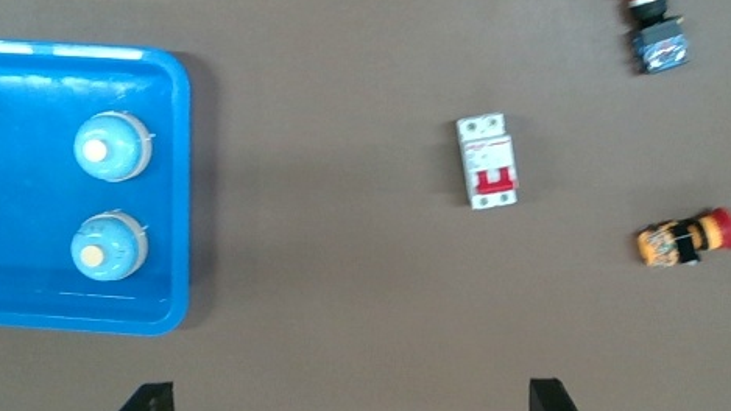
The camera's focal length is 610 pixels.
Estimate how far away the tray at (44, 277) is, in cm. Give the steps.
Physical span ~ 26.5 cm
Edge pixels: (31, 327), (46, 43)
Apparent span = sqrt((46 - 31)**2 + (327 - 43)**2) = 284 px
Distance from the camera = focal length * physical span / apparent span = 610 * 26.5 / 284 = 56.9 cm
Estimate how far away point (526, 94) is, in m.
0.542
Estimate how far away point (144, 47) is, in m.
0.522
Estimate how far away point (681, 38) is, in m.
0.502
